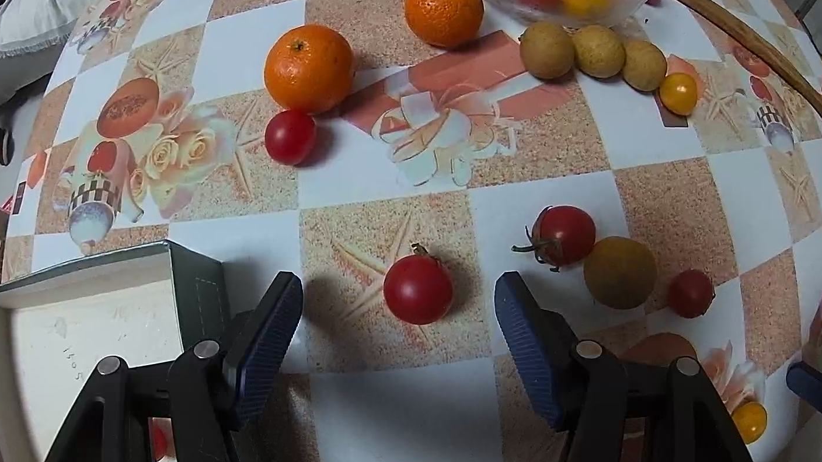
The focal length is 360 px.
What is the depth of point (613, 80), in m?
0.151
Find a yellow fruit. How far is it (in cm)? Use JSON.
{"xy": [600, 52], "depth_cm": 13.6}
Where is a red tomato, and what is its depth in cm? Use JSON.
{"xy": [292, 131], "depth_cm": 13.1}
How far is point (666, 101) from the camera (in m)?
0.138
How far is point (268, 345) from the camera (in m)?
0.083
